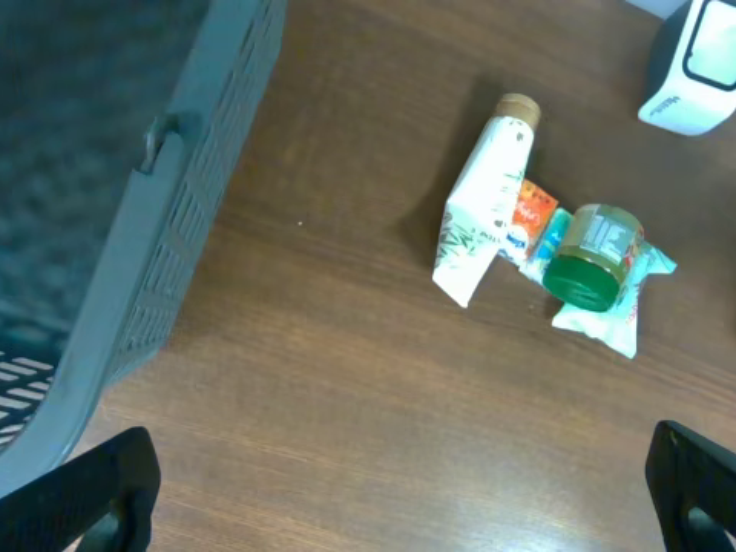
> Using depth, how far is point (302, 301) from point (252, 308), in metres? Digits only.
0.046
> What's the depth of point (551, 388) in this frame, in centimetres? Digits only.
48.9
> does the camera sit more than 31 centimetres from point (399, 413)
Yes
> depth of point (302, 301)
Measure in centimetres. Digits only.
46.8
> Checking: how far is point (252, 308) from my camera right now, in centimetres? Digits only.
46.1
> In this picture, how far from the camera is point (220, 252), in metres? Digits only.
0.464
